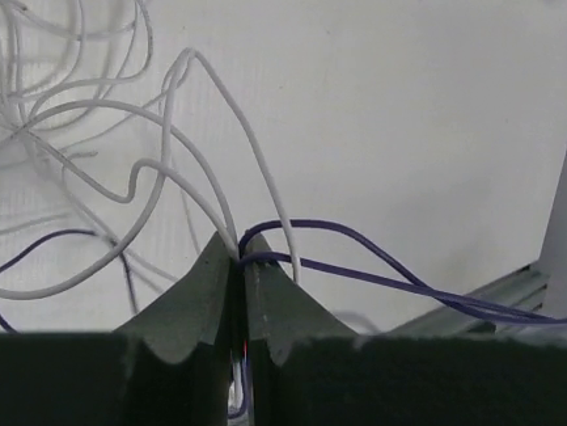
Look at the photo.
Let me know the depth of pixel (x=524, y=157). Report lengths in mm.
The depth is 524 mm.
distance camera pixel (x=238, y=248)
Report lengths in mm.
Maybe 126 mm.
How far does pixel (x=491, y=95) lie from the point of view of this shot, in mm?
Its depth is about 432 mm.
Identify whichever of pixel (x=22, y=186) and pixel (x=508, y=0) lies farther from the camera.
Pixel (x=508, y=0) is deeper.
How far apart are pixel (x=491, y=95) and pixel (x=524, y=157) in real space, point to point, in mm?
About 121 mm.
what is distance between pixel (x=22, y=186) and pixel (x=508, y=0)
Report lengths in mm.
That's roughly 387 mm.
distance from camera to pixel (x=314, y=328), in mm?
Around 81 mm.
